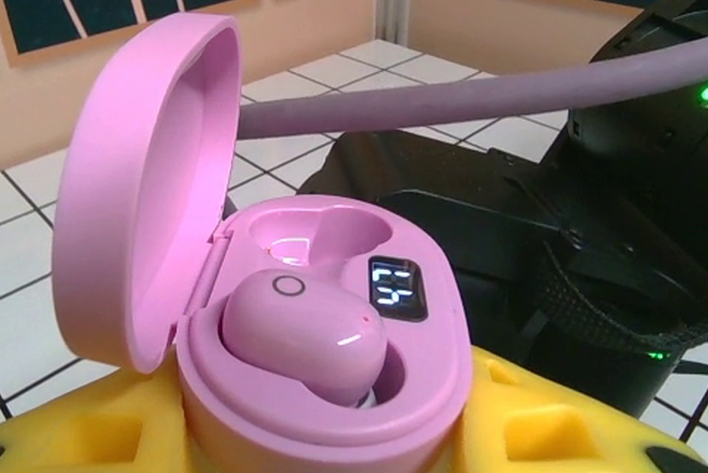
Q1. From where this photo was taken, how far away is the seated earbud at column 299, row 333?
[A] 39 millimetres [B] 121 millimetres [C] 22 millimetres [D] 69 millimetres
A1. D

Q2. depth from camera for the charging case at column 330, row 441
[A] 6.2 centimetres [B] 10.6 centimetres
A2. A

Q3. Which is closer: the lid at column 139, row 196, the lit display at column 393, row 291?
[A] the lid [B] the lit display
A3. A

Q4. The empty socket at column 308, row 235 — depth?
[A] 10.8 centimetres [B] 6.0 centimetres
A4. A

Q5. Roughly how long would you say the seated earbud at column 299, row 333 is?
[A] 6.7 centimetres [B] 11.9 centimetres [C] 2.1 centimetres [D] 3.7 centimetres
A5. C

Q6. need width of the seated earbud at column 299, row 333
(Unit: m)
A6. 0.013 metres

